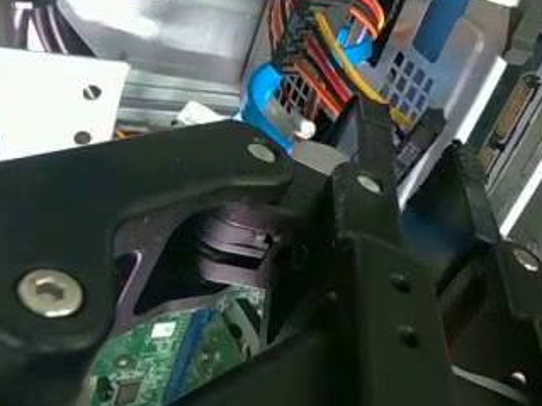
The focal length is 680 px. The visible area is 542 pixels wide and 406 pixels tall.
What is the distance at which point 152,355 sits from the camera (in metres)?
0.427

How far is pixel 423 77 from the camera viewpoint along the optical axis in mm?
228

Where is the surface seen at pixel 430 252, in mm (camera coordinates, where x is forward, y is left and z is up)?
(134, -32, -10)

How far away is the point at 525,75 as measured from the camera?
0.203m

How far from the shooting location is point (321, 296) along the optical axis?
0.100 meters

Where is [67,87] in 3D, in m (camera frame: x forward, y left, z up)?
(0.130, 0.037, 0.021)

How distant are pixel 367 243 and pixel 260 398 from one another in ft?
0.099

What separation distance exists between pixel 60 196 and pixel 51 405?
0.084ft

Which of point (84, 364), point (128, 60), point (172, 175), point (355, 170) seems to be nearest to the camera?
point (84, 364)

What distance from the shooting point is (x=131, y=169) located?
9.6 cm

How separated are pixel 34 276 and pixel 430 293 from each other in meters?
0.049

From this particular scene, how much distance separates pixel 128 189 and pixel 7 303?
26 millimetres

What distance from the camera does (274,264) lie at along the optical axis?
0.382 ft

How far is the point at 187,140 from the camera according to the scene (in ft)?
0.353

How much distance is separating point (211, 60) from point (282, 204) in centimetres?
23.1

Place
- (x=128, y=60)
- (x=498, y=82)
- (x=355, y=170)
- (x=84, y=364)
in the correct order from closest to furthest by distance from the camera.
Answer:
(x=84, y=364), (x=355, y=170), (x=498, y=82), (x=128, y=60)

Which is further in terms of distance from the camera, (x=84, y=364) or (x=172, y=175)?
(x=172, y=175)

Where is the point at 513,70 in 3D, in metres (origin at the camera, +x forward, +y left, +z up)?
(0.201, -0.075, 0.041)

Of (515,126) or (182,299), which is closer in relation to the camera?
(182,299)

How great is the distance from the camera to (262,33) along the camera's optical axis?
1.085 feet

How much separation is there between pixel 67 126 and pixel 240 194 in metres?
0.046

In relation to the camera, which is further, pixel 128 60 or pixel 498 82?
pixel 128 60

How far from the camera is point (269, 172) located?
4.40 inches
